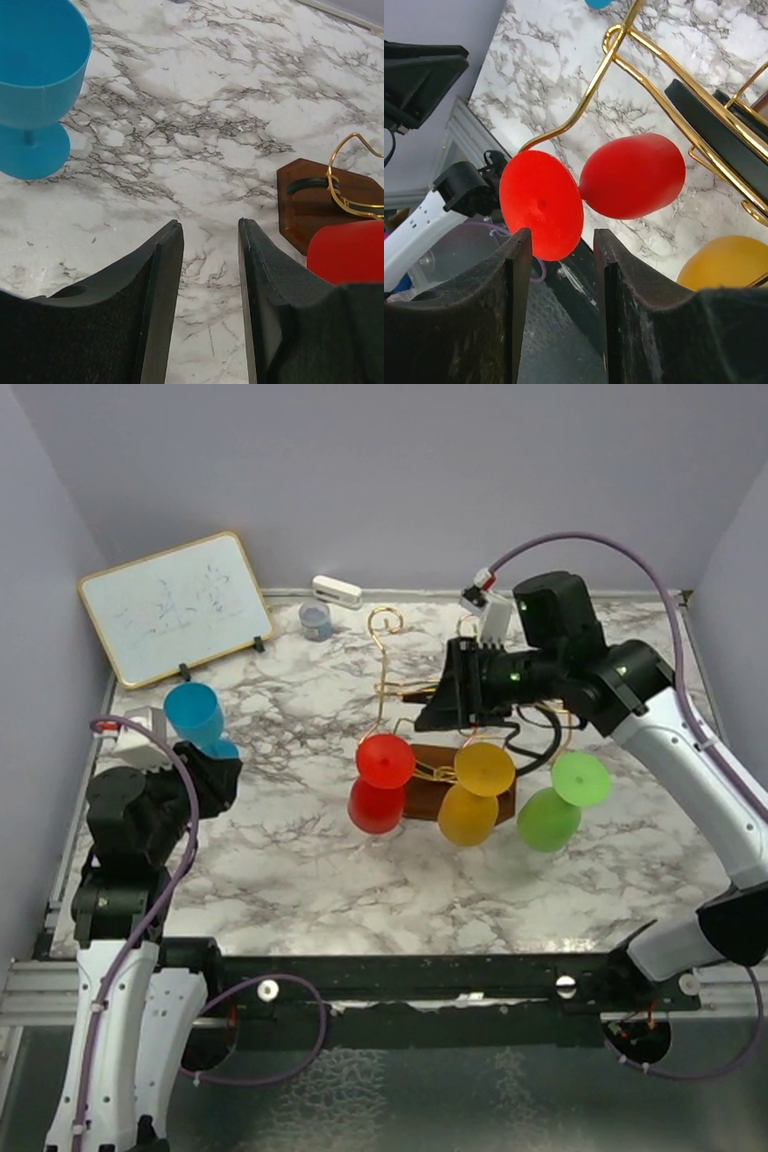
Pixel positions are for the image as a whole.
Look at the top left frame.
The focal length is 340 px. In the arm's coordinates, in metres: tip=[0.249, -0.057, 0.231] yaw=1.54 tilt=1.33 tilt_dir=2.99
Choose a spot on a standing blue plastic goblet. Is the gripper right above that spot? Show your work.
Standing blue plastic goblet: at (23, 48)
Going straight down, the gripper lands at: (117, 288)
Error right in the picture ≈ -0.109 m
Error up in the picture ≈ 0.156 m
Picture right, in the arm's axes = (cos(yaw), sin(yaw)) = (cos(1.54), sin(1.54)) = (0.031, 1.000)
Picture up, in the arm's axes = (-sin(yaw), cos(yaw)) = (-1.000, 0.031)
Move = error right × picture right + error up × picture up = -0.109 × (0.031, 1.000) + 0.156 × (-1.000, 0.031) = (-0.159, -0.104) m
Target = tip + move = (0.249, -0.057) + (-0.159, -0.104) = (0.090, -0.161) m
Distance to move = √((-0.159)² + (-0.104)²) = 0.190 m
Lined up (within 0.02 m)? 0.190 ≥ 0.02, so no
